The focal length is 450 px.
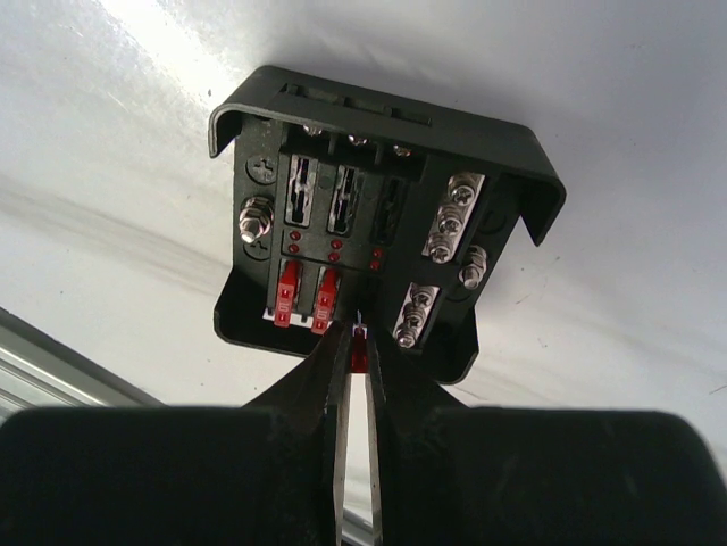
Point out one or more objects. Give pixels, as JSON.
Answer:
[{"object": "fuse box", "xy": [341, 138]}, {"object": "small red fuse", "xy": [360, 352]}]

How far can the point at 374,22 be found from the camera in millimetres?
118

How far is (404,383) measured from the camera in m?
0.089

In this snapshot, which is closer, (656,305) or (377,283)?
(377,283)

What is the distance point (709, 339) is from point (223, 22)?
8.57 inches

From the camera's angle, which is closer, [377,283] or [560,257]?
[377,283]

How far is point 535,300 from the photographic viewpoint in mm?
181

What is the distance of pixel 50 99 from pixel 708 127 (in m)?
0.200

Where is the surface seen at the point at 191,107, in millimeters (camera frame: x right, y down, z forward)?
(-55, -53, 138)

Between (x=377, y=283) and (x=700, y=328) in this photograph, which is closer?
(x=377, y=283)

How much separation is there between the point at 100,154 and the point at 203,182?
0.036 m

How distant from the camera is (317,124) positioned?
0.342 ft

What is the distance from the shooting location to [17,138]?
15.0cm

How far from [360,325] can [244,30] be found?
0.311 feet

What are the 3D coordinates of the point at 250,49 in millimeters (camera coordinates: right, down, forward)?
(-33, -64, 126)

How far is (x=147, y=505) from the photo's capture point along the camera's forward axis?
0.102ft

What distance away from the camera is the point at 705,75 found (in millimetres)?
119

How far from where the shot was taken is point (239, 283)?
6.34 inches
